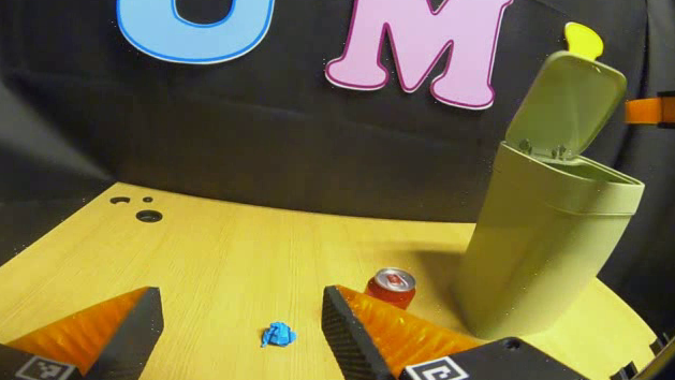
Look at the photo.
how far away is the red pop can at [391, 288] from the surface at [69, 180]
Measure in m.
0.704
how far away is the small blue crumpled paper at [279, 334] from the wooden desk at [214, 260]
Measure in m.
0.210
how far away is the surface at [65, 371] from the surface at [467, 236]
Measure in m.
0.819
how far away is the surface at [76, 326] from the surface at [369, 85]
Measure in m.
0.605
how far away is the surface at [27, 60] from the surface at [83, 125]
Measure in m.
0.211
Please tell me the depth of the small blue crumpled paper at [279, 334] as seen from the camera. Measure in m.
0.383
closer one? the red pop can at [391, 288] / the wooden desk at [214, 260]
red pop can
